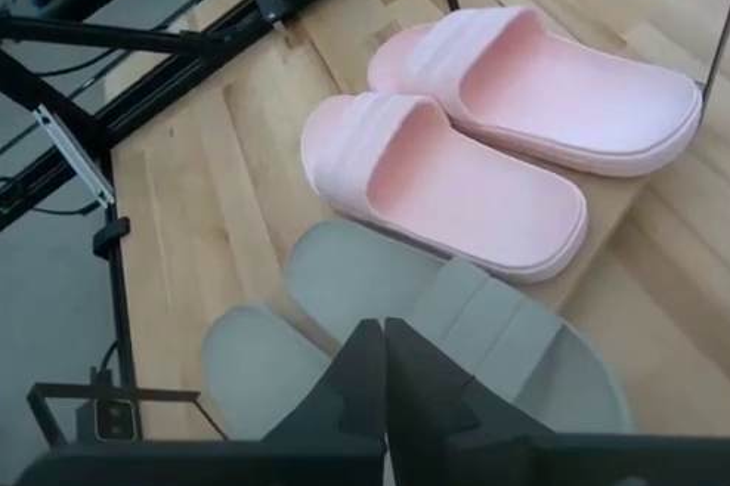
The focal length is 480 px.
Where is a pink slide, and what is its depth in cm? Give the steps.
Location: (554, 101)
Endpoints: (510, 150), (559, 37)
Size in the image = √((559 − 510)² + (150 − 37)²) = 123 px
Actual size ≈ 9.5 cm
Depth = focal length × actual size ÷ size in the image = 480 × 9.5 ÷ 123 = 37.1 cm
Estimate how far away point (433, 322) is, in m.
0.277
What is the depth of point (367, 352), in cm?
8.6
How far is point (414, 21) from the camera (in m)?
0.542
